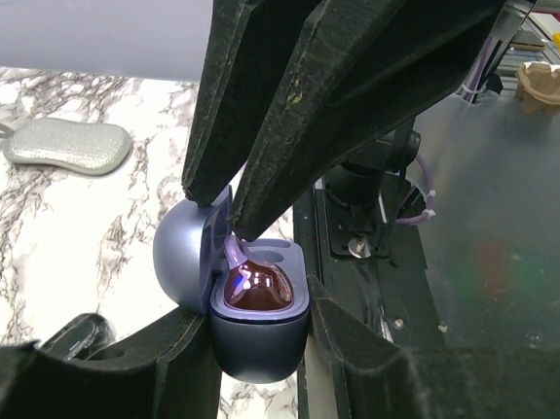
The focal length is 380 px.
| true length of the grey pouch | 0.157 m |
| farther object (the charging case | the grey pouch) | the grey pouch |
